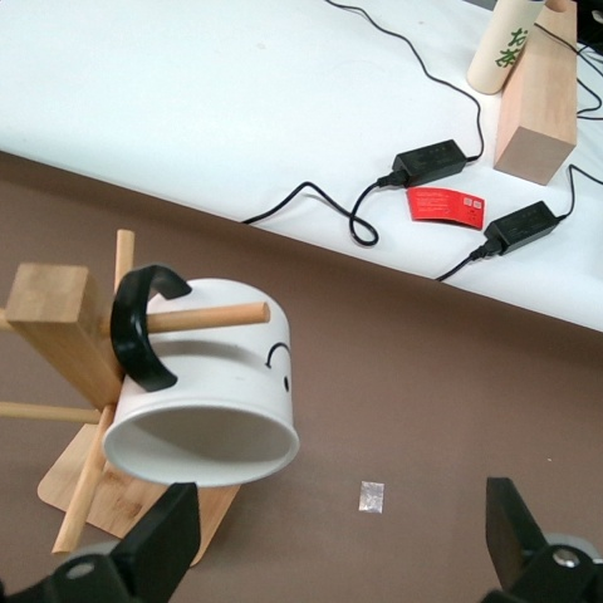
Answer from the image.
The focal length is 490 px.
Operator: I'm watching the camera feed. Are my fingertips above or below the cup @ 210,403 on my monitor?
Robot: below
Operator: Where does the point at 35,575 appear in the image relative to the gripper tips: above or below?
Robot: below
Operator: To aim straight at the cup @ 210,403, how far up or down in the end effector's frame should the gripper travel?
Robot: 14mm up
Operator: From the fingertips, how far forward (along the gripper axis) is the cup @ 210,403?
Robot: around 56mm
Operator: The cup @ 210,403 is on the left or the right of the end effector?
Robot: left
